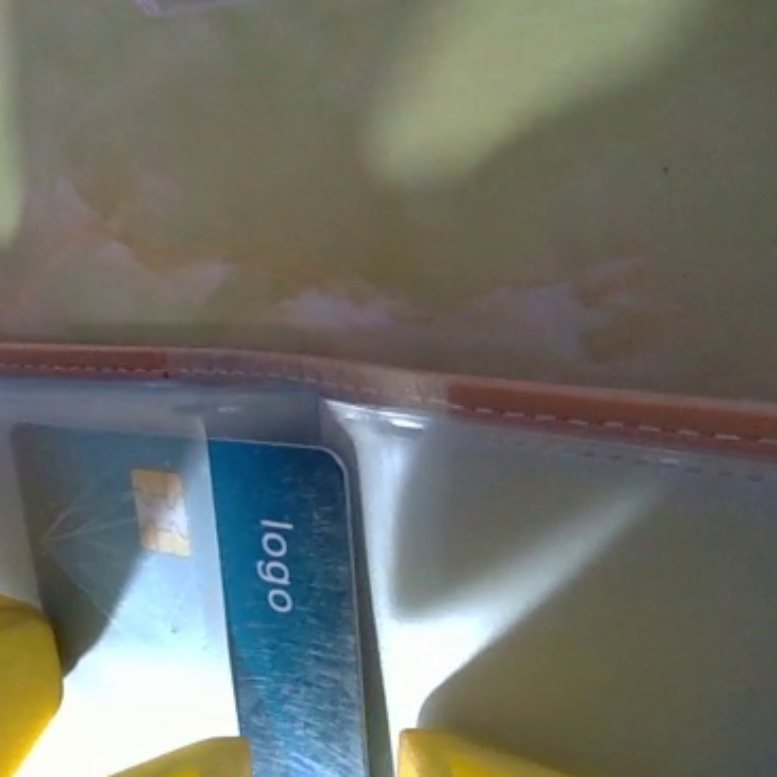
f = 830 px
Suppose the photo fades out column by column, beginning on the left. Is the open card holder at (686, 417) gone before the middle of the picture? no
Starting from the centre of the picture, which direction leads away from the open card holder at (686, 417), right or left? left
